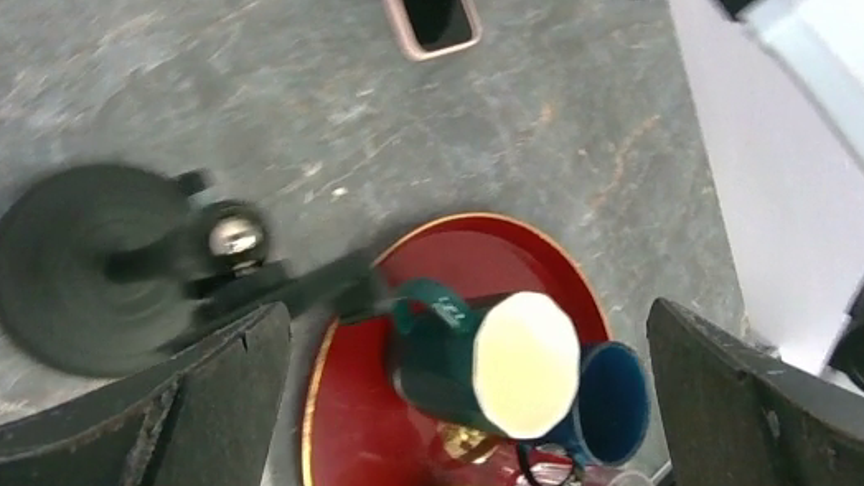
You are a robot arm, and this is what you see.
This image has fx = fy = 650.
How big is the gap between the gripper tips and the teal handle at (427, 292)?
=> 20.7 cm
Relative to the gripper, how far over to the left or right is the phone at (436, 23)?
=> 2.9 cm left
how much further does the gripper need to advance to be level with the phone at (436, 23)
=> 36.5 cm
